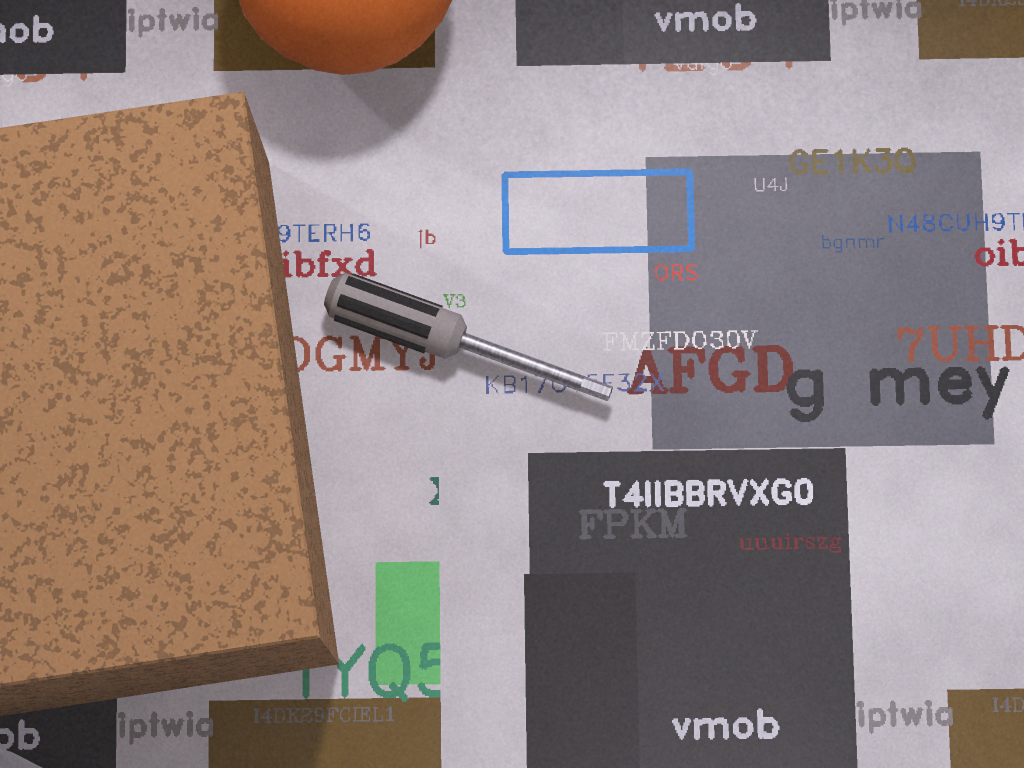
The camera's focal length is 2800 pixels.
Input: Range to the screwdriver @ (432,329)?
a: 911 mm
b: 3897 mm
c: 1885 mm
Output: a
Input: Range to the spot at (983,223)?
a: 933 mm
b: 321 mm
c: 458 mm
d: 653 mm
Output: a
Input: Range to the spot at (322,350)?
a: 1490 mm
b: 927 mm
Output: b
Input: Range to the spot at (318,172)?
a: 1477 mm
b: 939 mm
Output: b
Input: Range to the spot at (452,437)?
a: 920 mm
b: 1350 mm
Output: a
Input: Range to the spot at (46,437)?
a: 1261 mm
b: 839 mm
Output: b
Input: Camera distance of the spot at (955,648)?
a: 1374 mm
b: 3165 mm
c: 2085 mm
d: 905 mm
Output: d
